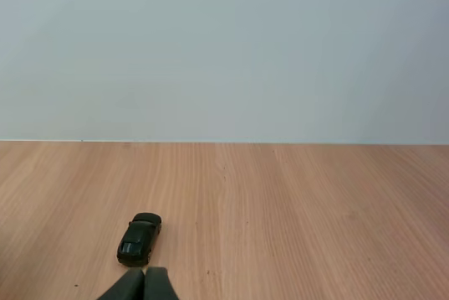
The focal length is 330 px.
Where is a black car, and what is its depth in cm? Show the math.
Location: (137, 241)
Endpoints: (125, 234), (153, 244)
Size in pixels = √((153 - 125)² + (244 - 234)²) = 30 px
Actual size ≈ 2.8 cm
Depth = focal length · actual size / size in pixels = 330 · 2.8 / 30 = 30.8 cm
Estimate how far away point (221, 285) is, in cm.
27.0
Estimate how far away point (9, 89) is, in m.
0.452
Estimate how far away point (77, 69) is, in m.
0.432
